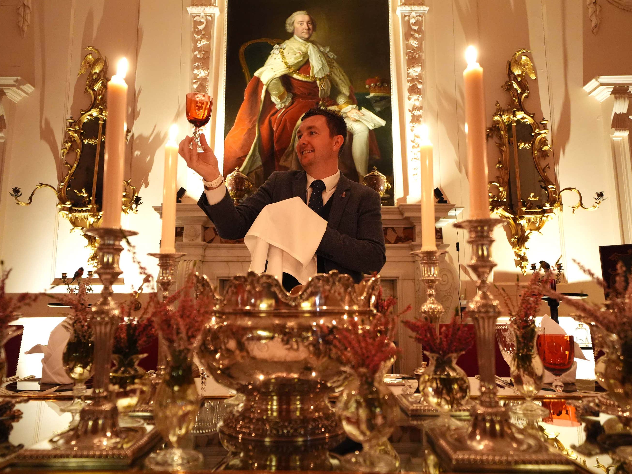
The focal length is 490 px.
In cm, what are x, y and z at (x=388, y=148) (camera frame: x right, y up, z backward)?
(63, 77, -426)

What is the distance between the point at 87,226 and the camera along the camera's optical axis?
13.4 ft

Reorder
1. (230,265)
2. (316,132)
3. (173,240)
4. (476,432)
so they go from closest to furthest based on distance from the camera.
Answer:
(476,432), (173,240), (316,132), (230,265)

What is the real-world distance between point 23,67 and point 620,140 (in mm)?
5320

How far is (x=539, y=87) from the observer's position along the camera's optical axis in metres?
4.37

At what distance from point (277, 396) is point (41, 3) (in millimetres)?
5074

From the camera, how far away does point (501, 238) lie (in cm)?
416

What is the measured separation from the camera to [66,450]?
65cm

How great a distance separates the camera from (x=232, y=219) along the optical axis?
59.8 inches

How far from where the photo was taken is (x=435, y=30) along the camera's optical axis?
4.49 meters

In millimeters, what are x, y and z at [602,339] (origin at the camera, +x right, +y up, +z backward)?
(501, -179, -854)

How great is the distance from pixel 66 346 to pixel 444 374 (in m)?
0.81

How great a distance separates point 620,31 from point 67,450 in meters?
5.29

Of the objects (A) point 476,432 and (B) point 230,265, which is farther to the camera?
(B) point 230,265

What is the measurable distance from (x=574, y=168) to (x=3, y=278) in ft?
14.7

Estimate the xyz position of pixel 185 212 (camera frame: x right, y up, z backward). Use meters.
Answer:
(-1.04, 0.19, -3.88)

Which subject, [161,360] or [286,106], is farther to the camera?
[286,106]

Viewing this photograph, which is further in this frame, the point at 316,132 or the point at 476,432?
the point at 316,132

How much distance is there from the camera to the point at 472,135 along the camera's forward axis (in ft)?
2.63

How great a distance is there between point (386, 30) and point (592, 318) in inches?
168

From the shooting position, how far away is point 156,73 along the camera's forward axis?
175 inches

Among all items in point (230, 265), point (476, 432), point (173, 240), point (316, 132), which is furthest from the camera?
point (230, 265)

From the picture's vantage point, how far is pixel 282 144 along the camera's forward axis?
168 inches
